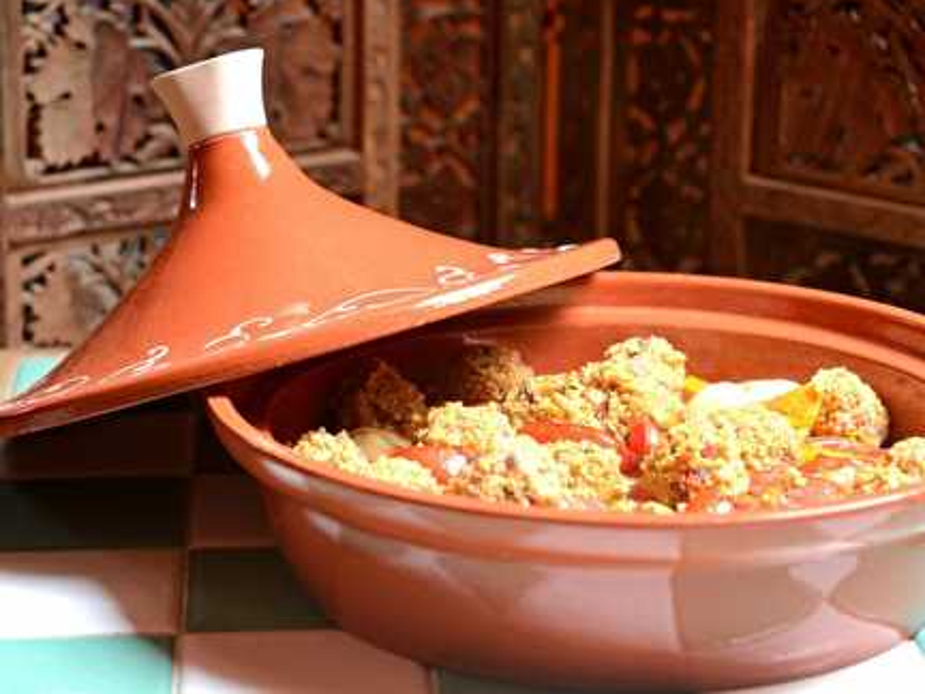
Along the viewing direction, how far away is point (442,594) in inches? 35.7 in.
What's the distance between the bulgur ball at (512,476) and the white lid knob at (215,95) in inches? 8.6 in.
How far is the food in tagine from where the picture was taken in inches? 40.6 in.
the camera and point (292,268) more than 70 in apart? No.
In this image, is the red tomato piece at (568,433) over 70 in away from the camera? No.
